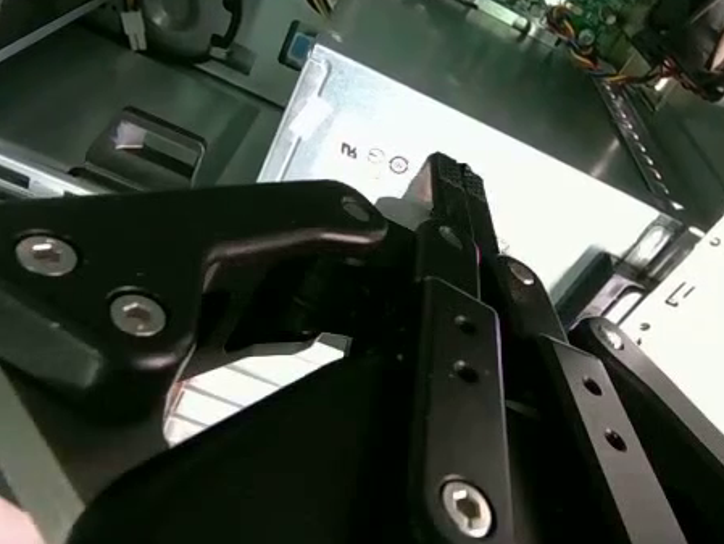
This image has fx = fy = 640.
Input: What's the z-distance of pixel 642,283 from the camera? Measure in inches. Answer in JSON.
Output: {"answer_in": 8.6}
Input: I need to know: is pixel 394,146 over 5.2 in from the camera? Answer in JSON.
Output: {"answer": true}
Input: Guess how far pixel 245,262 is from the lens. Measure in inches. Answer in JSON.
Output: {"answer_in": 3.8}
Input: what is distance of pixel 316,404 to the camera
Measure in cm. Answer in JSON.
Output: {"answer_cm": 8.1}
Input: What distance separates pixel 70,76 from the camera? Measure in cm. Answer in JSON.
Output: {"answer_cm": 29.9}
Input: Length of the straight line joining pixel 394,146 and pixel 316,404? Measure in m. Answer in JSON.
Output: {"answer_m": 0.141}
